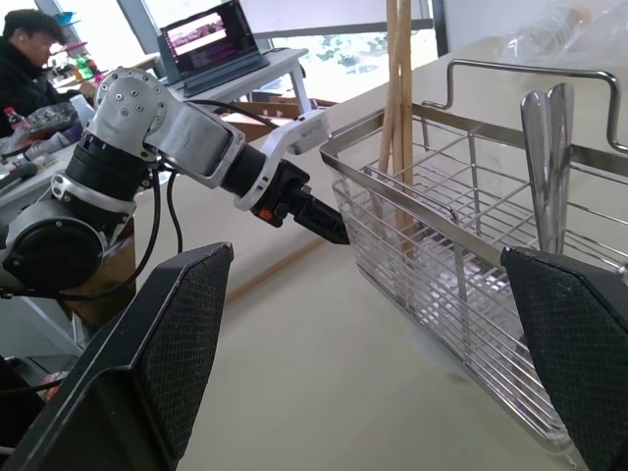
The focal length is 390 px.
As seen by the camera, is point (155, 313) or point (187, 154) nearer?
point (155, 313)

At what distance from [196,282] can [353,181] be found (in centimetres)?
18.8

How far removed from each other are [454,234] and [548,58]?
54.8cm

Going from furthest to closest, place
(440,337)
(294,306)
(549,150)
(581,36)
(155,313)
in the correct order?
(581,36) → (294,306) → (440,337) → (549,150) → (155,313)

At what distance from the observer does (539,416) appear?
210 millimetres

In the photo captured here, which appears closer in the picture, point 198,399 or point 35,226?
point 198,399

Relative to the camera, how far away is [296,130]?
34.3 cm

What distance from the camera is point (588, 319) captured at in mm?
68

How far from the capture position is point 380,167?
0.294m

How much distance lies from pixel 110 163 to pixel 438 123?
0.250 m

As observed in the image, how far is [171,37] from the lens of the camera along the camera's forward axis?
4.774 feet

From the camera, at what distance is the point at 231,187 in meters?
0.337

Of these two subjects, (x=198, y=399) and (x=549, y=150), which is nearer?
(x=198, y=399)

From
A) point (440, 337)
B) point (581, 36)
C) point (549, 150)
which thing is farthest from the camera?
point (581, 36)

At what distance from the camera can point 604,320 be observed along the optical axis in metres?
0.064

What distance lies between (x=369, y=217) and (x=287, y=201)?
0.351 feet

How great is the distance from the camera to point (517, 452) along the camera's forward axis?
0.702 feet

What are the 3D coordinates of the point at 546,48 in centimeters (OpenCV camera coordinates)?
(35.2, -27.8, 56.9)

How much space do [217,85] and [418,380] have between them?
132.5 centimetres

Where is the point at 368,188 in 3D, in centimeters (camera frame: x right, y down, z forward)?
(3.6, -2.8, 23.5)

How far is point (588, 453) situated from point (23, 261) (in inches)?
13.32

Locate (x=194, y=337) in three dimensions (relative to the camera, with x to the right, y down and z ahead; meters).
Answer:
(-0.022, 0.020, 0.075)

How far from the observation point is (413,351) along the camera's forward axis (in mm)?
285
